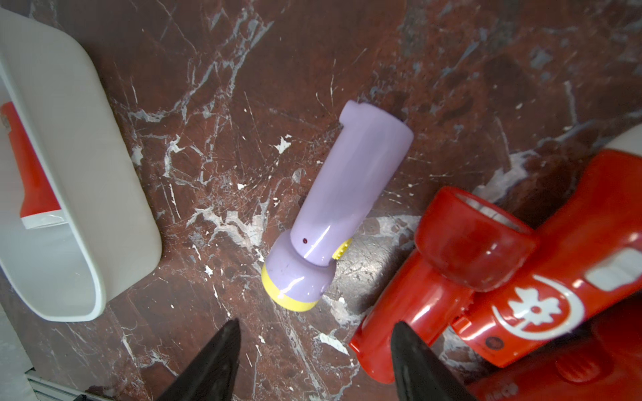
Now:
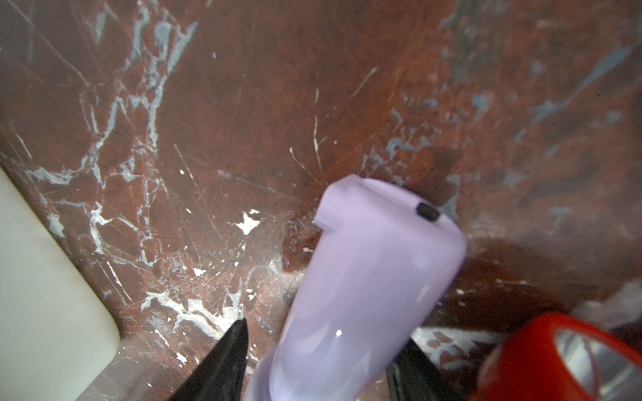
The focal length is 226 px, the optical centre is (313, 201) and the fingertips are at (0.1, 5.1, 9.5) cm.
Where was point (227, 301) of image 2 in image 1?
[257, 210]
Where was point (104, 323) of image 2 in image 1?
[155, 236]
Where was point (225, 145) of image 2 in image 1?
[277, 92]
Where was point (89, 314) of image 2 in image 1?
[146, 224]
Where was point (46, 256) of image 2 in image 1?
[128, 174]
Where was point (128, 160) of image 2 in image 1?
[209, 102]
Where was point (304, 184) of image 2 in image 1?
[322, 116]
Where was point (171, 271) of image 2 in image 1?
[220, 187]
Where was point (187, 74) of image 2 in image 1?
[262, 49]
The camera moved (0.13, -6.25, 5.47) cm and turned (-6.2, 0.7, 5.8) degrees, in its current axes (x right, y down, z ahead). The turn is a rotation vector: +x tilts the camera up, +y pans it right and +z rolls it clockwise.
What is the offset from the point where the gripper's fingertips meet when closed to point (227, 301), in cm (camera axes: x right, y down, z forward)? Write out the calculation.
Same point in image 1: (257, 210)
Lens distortion: small
With the camera's turn undone = (257, 210) rotated by (6.2, -0.7, -5.8) degrees = (254, 191)
Disparity in y = 191 − 301 = -110 px
Pixels from centre = 191 − 201 = -10 px
Depth = (focal length × move down − pixels from centre × move ahead) ÷ disparity = (226 × (-6.25) − (-10) × 5.47) ÷ (-110) = (-1412.5 − (-54.7)) ÷ (-110) = -1357.8 ÷ (-110) = 12.3 cm
Right of the camera ≈ -4.7 cm
Down from the camera ≈ 5.1 cm
From the fingertips = (right, down, depth) − fingertips = (-4.7, 5.1, 12.3) − (0.1, 5.1, 9.5) = (-4.8, 0.0, 2.8) cm
Would closing now pinch that exact spot? no
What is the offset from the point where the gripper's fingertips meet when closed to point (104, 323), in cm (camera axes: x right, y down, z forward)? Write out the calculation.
Same point in image 1: (155, 236)
Lens distortion: small
With the camera's turn undone = (155, 236) rotated by (6.2, -0.7, -5.8) degrees = (156, 227)
Disparity in y = 227 − 323 = -96 px
Pixels from centre = 227 − 201 = 26 px
Depth = (focal length × move down − pixels from centre × move ahead) ÷ disparity = (226 × (-6.25) − 26 × 5.47) ÷ (-96) = (-1412.5 − 142.22) ÷ (-96) = -1554.72 ÷ (-96) = 16.2 cm
Right of the camera ≈ -15.0 cm
Down from the camera ≈ 8.3 cm
From the fingertips = (right, down, depth) − fingertips = (-15.0, 8.3, 16.2) − (0.1, 5.1, 9.5) = (-15.1, 3.2, 6.7) cm
Would closing now pinch that exact spot? no
